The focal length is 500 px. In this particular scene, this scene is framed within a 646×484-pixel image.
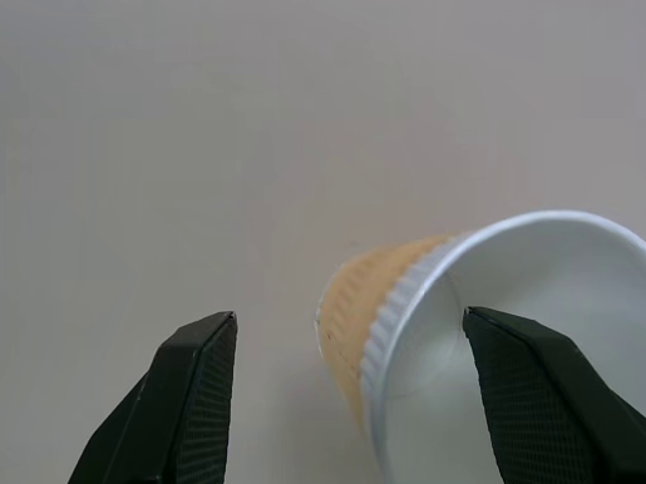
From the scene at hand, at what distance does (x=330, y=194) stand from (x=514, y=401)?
0.10m

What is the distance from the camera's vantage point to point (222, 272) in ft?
0.53

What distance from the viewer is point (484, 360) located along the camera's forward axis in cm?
9.6

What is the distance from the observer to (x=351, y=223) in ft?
0.56

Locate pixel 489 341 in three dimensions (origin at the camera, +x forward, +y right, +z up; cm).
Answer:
(9.3, 3.1, -1.9)

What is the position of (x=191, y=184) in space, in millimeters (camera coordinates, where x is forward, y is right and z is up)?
(162, -44, 19)

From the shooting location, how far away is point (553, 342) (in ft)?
0.26

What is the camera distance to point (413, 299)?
0.10 meters

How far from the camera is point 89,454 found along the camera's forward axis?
6.1 centimetres

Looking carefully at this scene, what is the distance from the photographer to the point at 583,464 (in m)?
0.06

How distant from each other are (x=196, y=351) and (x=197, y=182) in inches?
3.84

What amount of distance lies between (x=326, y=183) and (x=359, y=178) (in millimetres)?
12

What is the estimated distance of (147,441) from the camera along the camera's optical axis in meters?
0.06

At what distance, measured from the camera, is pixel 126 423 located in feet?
0.21

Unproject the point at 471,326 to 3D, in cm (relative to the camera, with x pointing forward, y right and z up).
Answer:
(10.2, 3.0, -1.7)

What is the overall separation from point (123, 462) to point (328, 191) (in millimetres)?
124

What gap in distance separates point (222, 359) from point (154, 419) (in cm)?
2.4
